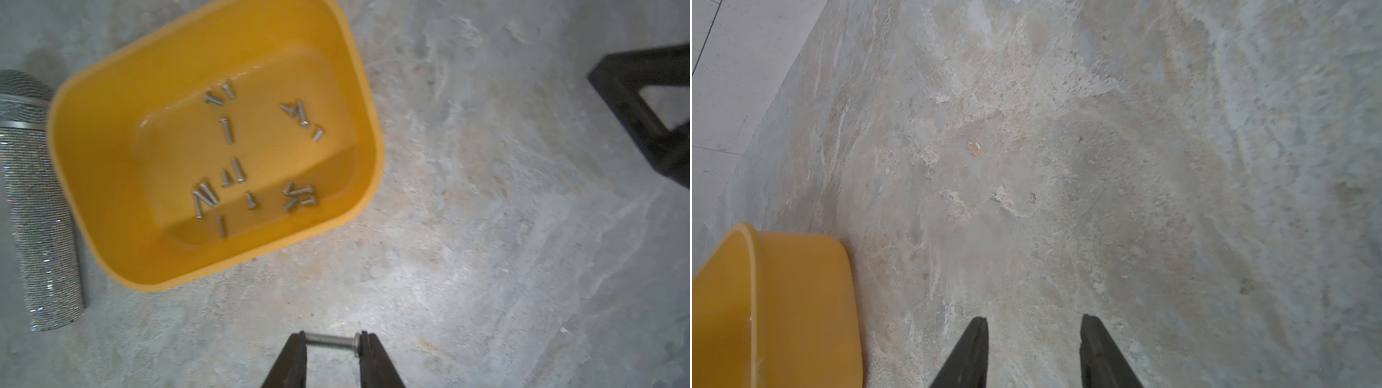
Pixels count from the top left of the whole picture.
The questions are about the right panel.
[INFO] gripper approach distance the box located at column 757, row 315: 4.7 centimeters
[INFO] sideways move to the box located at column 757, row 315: 16.3 centimeters to the left
